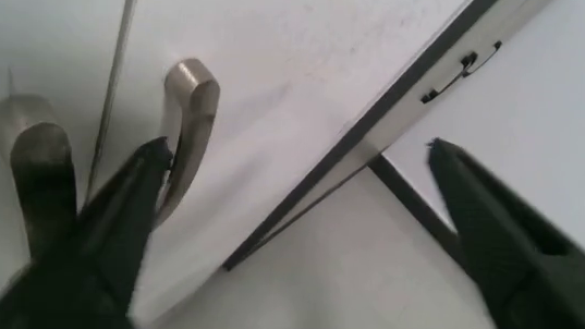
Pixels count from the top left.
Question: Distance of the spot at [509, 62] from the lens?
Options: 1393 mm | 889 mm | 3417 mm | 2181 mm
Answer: 889 mm

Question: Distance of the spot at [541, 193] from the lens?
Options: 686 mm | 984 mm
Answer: 984 mm

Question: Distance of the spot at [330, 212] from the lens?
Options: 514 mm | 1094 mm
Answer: 1094 mm

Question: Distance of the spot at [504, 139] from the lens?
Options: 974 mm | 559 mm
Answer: 974 mm

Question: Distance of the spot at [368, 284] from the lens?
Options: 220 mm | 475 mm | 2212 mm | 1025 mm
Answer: 1025 mm

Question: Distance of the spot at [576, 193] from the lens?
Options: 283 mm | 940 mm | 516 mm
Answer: 940 mm

